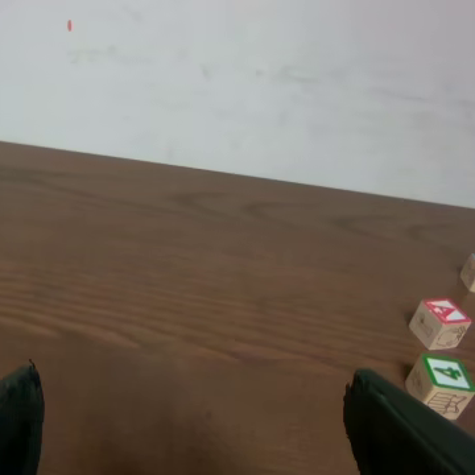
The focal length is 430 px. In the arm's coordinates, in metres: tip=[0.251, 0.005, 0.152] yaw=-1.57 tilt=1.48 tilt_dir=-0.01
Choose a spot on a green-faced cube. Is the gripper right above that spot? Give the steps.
Green-faced cube: pixel (442, 384)
Where the gripper would land: below the picture
Error right in the picture: about 0.185 m
Error up in the picture: about 0.130 m
Picture right, in the arm's axes = (cos(yaw), sin(yaw)) = (cos(-1.57), sin(-1.57)) = (0.001, -1.000)
Picture up, in the arm's axes = (-sin(yaw), cos(yaw)) = (1.000, 0.001)
Move = error right * picture right + error up * picture up = 0.185 * (0.001, -1.000) + 0.130 * (1.000, 0.001) = (0.130, -0.185) m
New position = tip + move = (0.251, 0.005) + (0.130, -0.185) = (0.381, -0.180) m
Distance to move = sqrt(0.130^2 + (-0.185)^2) = 0.226 m
Lined up (within 0.02 m)? 0.226 >= 0.02, so no
